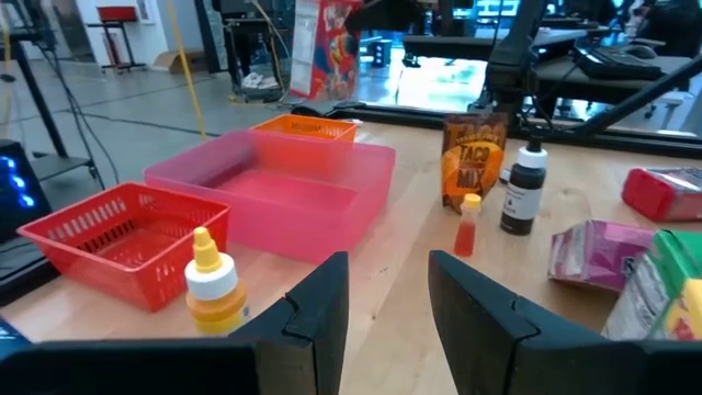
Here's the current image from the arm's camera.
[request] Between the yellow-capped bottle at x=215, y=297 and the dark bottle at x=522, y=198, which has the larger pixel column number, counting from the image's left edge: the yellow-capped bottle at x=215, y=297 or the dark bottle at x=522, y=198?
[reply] the dark bottle
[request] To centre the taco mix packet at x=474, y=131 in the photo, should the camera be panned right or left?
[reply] right
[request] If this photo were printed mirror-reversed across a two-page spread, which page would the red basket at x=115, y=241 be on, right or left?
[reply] right
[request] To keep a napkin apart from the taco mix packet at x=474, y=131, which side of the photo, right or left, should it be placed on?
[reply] left
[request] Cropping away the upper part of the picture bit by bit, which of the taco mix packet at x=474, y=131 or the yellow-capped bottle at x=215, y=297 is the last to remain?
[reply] the yellow-capped bottle
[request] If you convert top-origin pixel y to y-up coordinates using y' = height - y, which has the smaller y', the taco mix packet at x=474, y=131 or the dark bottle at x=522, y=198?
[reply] the dark bottle
